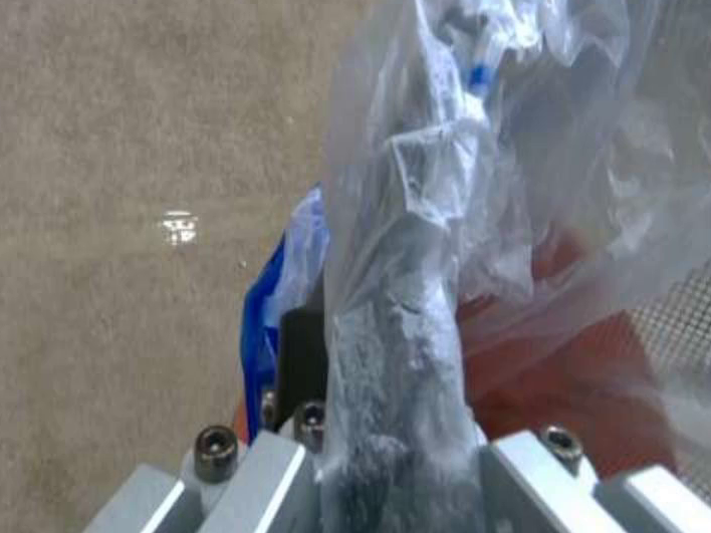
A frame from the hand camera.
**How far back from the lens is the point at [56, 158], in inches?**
It's roughly 18.9 inches from the lens.

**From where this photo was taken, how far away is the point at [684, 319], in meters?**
Depth: 0.211 meters.

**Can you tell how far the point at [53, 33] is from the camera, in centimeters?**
It's about 53.1 centimeters away.

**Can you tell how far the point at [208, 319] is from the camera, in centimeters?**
49.2 centimeters from the camera.

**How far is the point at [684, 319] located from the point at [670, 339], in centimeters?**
It comes to 0.8 centimeters.

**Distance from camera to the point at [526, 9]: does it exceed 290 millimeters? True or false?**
False.

